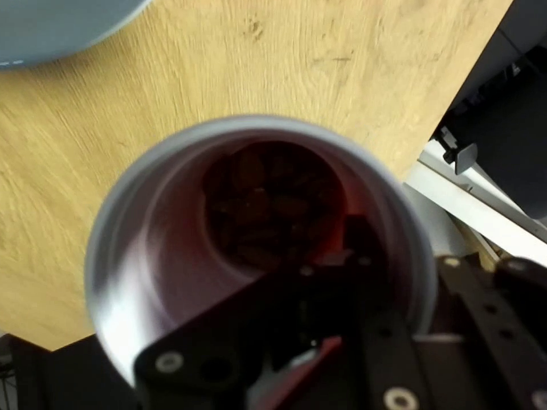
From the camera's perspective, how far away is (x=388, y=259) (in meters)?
0.13

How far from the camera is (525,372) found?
7.5cm

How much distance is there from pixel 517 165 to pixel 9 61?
1312mm

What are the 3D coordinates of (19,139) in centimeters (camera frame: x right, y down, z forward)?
(-17.3, -4.5, 29.2)

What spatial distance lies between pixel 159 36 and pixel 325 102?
0.621 ft

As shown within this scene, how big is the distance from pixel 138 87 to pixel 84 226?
0.551ft

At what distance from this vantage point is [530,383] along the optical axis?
0.239 ft

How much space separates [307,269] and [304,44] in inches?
10.55

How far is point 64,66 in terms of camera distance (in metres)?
0.27

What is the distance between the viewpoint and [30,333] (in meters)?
0.54

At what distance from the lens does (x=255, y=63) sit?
33.5cm

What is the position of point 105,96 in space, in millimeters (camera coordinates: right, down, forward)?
(-117, -76, 295)

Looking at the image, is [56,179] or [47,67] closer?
[47,67]

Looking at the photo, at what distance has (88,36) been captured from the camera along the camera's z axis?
0.645 feet

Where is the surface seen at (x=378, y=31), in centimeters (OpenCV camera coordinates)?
(9.3, -15.5, 36.9)

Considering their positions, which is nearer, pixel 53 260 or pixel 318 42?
pixel 318 42

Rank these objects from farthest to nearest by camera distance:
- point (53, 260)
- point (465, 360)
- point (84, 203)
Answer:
point (53, 260) > point (84, 203) > point (465, 360)

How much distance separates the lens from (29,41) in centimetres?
19.7

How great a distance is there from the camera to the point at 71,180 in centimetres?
34.5

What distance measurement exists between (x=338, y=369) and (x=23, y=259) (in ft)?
1.32

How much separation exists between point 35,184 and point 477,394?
0.34 meters

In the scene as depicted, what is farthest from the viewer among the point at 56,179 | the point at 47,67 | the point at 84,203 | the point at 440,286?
the point at 84,203

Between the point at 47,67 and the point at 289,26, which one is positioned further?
the point at 289,26
